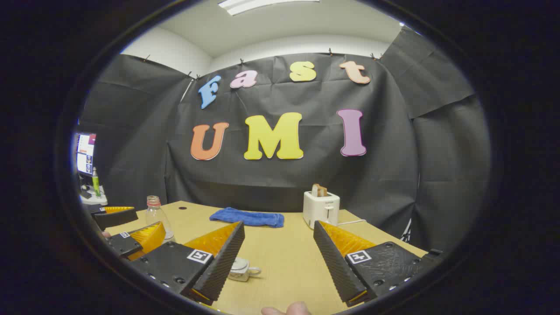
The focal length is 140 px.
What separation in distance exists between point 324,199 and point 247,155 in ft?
1.785

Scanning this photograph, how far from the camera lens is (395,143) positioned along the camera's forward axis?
23.98 inches

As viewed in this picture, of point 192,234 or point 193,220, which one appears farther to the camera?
point 193,220

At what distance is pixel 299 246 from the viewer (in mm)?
392

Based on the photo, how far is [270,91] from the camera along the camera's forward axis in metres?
0.899

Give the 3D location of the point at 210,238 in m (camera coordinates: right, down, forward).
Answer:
(-0.064, 0.078, 0.095)

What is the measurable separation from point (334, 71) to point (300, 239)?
1.232 meters

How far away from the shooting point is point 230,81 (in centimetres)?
101.1

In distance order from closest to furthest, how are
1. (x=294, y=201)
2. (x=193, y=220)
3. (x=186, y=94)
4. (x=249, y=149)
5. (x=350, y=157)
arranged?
(x=193, y=220) < (x=350, y=157) < (x=294, y=201) < (x=249, y=149) < (x=186, y=94)

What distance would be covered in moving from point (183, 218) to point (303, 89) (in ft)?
3.808

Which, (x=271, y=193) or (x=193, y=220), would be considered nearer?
(x=193, y=220)

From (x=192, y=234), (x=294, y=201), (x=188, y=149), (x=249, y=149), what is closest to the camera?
(x=192, y=234)

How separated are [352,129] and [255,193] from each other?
69.1 centimetres

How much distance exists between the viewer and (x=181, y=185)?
0.896 meters

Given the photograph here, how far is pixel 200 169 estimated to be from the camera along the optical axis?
2.861 feet

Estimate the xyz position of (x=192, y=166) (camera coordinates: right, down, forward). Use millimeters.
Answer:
(-664, 38, 888)

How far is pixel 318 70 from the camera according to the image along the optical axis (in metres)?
0.849

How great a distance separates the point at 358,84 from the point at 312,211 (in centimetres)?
96.5

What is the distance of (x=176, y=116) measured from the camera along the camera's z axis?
3.418 feet

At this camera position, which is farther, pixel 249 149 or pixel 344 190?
pixel 249 149

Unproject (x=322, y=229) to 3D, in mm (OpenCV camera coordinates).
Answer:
(41, 77, 120)

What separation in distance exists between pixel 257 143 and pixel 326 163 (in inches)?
16.86

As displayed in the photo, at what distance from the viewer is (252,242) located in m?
0.414
